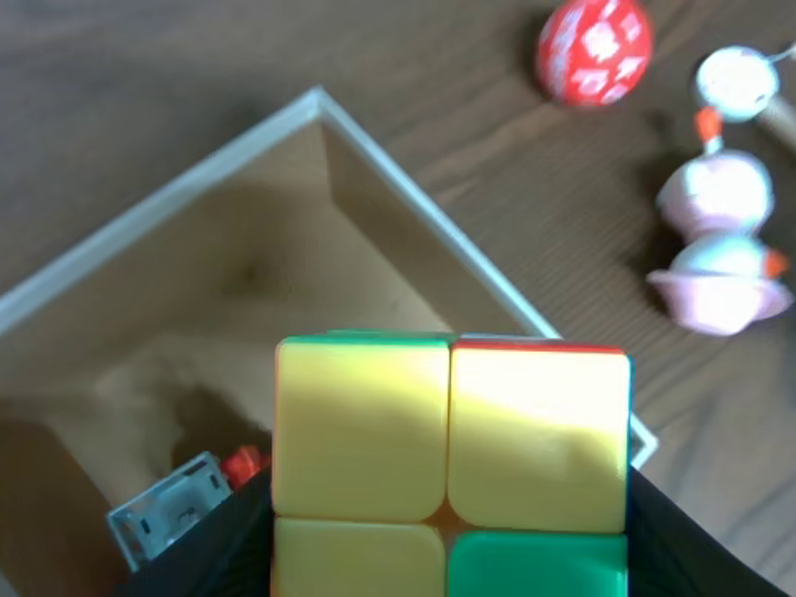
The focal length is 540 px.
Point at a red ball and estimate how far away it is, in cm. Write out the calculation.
Position in the image: (596, 38)
Edges: (538, 53), (650, 53)
Apparent span = 650 - 538 = 112 px
Actual span ≈ 6.1 cm
Depth = focal length * actual span / apparent span = 540 * 6.1 / 112 = 29.4 cm
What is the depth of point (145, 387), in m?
0.264
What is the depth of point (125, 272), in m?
0.203
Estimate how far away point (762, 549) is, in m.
0.284
